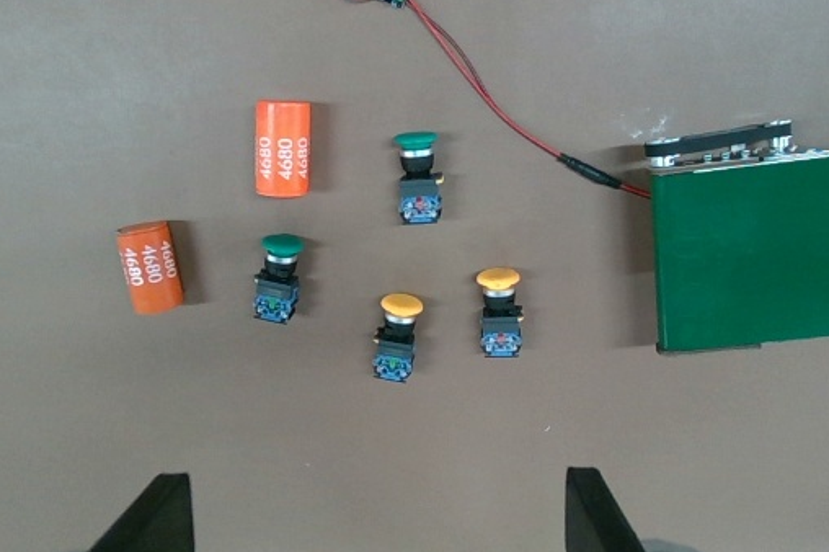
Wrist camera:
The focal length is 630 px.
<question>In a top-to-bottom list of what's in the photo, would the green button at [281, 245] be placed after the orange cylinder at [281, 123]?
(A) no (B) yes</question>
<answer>B</answer>
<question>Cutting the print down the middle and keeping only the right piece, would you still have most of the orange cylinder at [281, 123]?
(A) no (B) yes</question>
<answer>A</answer>
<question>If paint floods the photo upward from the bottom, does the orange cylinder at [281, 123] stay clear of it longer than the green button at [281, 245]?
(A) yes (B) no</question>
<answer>A</answer>
